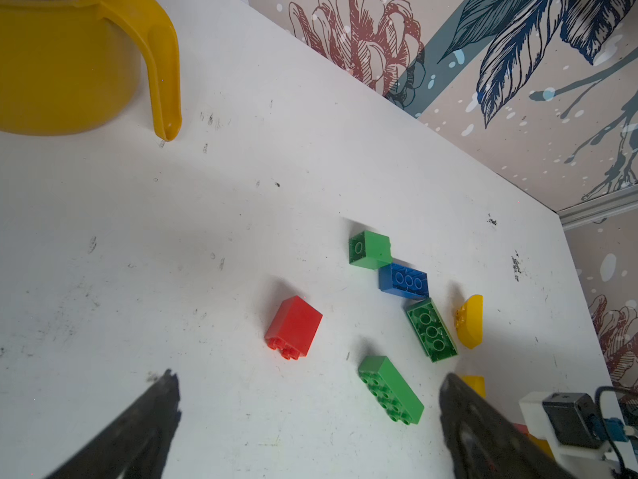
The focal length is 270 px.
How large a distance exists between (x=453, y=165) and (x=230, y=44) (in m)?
0.44

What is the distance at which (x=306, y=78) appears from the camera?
15.55 inches

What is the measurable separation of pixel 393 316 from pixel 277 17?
450mm

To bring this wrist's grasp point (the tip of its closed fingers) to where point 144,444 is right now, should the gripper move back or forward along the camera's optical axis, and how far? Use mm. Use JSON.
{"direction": "back", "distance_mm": 21}

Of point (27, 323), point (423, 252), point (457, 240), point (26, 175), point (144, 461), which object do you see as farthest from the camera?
point (457, 240)

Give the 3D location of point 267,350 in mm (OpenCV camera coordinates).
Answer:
(-48, 94, 246)

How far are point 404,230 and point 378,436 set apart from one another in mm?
242

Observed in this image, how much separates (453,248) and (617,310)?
21.11 inches

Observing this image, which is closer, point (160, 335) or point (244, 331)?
point (160, 335)

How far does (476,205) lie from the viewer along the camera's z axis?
0.54m

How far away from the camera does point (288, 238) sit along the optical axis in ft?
0.96

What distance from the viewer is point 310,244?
306 mm

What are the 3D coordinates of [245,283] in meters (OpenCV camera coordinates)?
(-0.070, 0.039, 0.254)

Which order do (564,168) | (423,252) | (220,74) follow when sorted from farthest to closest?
1. (564,168)
2. (423,252)
3. (220,74)

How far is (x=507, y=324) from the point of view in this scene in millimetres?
462

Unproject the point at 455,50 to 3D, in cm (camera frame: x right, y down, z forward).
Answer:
(22.7, -29.3, 45.1)

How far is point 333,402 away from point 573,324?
609 millimetres

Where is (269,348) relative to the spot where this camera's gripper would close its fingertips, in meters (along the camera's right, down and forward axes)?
(-0.041, 0.045, 0.151)

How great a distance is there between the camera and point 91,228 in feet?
0.67

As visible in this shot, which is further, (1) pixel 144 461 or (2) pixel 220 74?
(2) pixel 220 74

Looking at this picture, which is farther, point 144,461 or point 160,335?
point 160,335

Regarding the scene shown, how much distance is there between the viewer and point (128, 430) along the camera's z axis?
6.8 centimetres

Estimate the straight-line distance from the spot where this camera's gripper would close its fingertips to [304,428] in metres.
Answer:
0.18

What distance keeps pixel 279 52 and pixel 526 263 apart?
597mm

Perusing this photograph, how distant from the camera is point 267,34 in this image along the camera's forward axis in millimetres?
382

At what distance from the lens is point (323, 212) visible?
331mm

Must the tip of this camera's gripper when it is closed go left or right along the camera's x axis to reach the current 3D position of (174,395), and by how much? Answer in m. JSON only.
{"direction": "left", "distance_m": 0.046}
